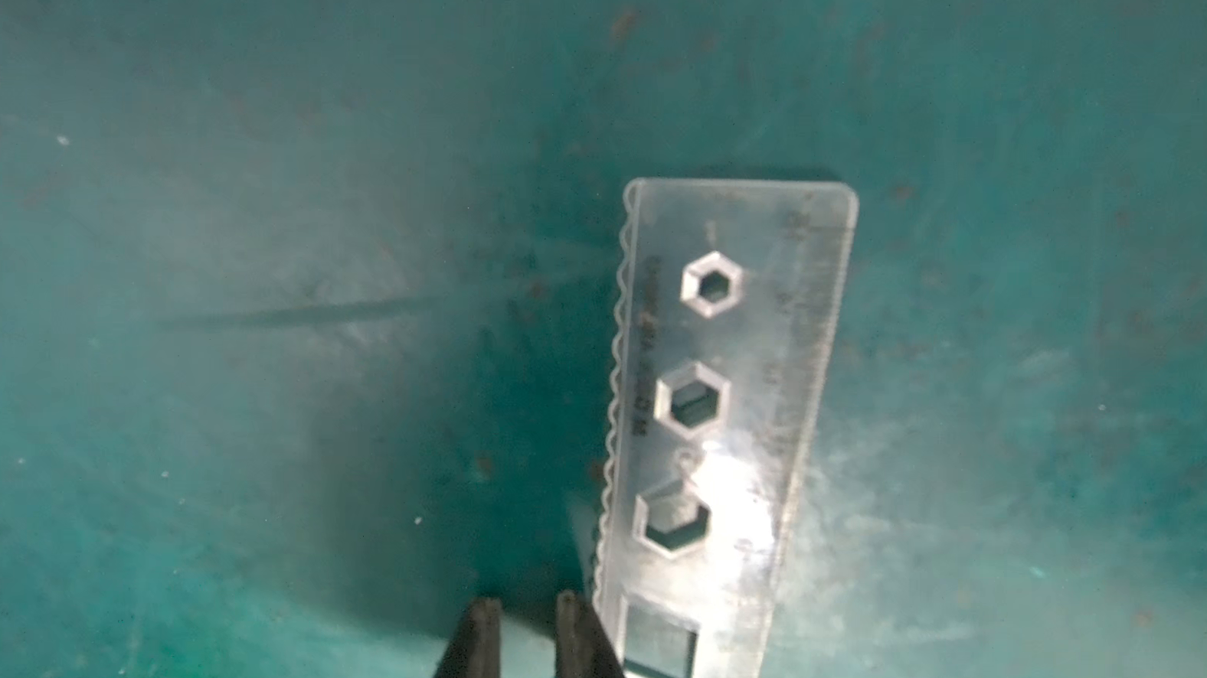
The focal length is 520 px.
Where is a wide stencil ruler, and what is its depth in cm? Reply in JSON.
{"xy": [733, 267], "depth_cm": 7.0}
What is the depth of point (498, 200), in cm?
6.9
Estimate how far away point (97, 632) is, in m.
0.100
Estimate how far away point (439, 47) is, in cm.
6.4
